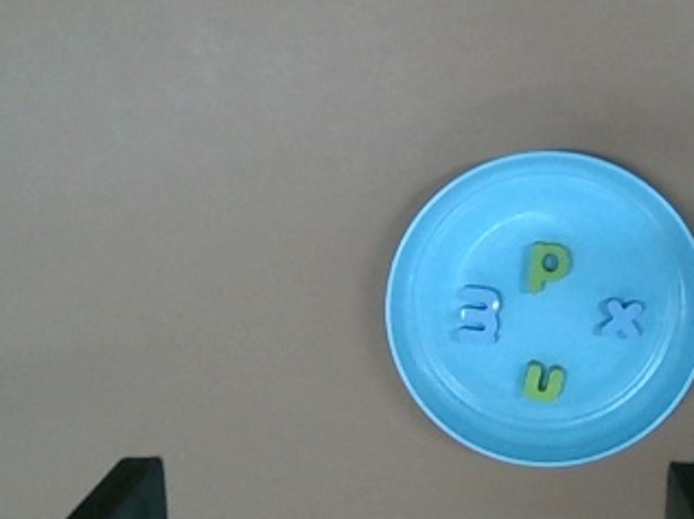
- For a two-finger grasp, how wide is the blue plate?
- Roughly 0.200 m.
